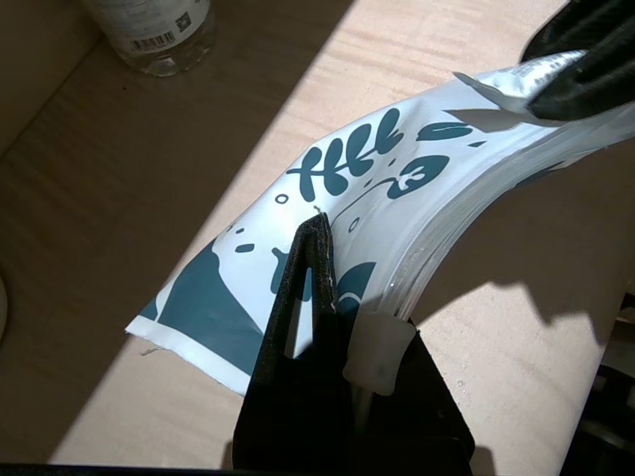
Seen from the camera, of the printed bag at <398, 178> and the spot at <163, 18> the further one is the spot at <163, 18>.
From where the picture was taken, the spot at <84, 266> is about 23.4 centimeters away.
In the comparison between the spot at <424, 320> and the spot at <359, 53>, the closer to the camera is the spot at <424, 320>.
The spot at <602, 344> has a depth from the camera of 20.9 centimeters.
Between the spot at <204, 185> and the spot at <467, 135>, the greater distance from the camera belongs to the spot at <204, 185>.
The Euclidean distance from the printed bag at <398, 178> to the spot at <467, 135> measures 2.0 centimeters.
Measured in 3D, the distance from the spot at <163, 18> to the spot at <204, 185> is 9.6 centimeters.
